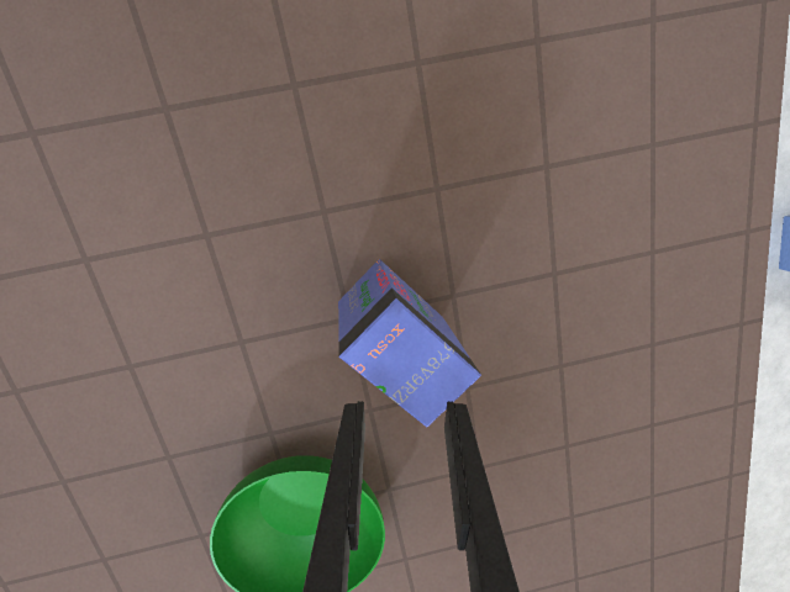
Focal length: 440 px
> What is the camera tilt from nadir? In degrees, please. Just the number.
19
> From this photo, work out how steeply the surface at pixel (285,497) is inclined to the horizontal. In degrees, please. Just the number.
0
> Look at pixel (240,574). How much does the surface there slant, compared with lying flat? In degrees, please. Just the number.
80
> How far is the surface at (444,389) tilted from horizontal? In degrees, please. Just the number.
0
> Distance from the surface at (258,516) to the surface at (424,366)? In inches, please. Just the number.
5.7
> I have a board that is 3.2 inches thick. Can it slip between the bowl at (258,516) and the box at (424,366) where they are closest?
No
